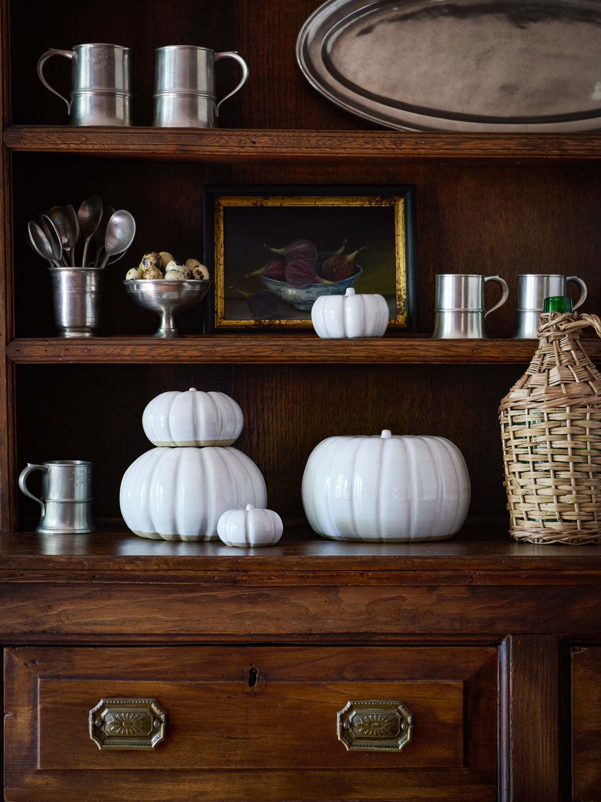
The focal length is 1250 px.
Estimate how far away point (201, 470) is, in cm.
181.3
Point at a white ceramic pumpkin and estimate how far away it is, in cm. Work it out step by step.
Pixel: (385, 487)
Edge pixels: (302, 487), (469, 489)
Apparent span = sqrt((469 - 302)^2 + (489 - 487)^2) = 167 px
Real span: about 24.3 cm
Depth = focal length * real span / apparent span = 1250 * 24.3 / 167 = 181.9 cm
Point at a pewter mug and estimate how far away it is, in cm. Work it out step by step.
Pixel: (189, 86)
Edge pixels: (164, 127), (211, 50)
Apparent span = sqrt((211 - 164)^2 + (127 - 50)^2) = 90 px
Real span: about 13.8 cm
Depth = focal length * real span / apparent span = 1250 * 13.8 / 90 = 191.7 cm
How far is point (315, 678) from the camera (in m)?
1.696
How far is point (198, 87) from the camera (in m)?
1.934
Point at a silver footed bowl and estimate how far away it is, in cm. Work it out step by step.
Pixel: (166, 298)
Edge pixels: (131, 296), (202, 299)
Apparent span = sqrt((202 - 131)^2 + (299 - 296)^2) = 71 px
Real span: about 10.9 cm
Depth = focal length * real span / apparent span = 1250 * 10.9 / 71 = 191.9 cm
